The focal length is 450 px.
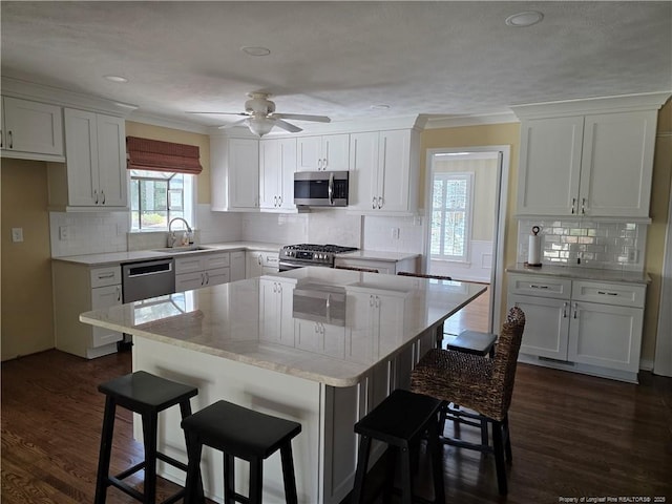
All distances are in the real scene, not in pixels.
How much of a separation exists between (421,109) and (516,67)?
1426mm

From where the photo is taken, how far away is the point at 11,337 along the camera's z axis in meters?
4.05

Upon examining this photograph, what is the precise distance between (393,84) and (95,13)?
2070 millimetres

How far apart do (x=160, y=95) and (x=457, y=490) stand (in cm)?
382

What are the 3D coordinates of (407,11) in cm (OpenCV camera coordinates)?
(35, -117, 217)

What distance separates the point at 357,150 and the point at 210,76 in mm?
2129

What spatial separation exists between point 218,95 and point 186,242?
2265 mm

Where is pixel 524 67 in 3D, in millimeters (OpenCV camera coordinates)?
(1269, -1241, 3012)

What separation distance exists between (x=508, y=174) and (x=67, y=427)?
14.2 ft

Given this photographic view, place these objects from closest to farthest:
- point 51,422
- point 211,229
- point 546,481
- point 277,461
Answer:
point 277,461 < point 546,481 < point 51,422 < point 211,229

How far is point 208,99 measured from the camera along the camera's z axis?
4.06 metres

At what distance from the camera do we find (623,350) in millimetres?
3732

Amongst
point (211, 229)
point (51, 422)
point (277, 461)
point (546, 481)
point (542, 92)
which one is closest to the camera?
point (277, 461)

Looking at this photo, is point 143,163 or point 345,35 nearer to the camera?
point 345,35

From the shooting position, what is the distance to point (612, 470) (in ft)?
8.21

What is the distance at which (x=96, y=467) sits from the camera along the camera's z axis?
248 centimetres

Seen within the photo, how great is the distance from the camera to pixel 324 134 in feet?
17.3

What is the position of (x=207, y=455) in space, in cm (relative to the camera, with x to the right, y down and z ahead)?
(-63, 100, 220)

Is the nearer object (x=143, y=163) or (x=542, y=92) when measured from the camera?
(x=542, y=92)

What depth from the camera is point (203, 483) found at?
2219 mm

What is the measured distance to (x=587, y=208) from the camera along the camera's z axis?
13.0 ft

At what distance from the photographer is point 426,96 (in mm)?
3832

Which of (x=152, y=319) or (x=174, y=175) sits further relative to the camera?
(x=174, y=175)
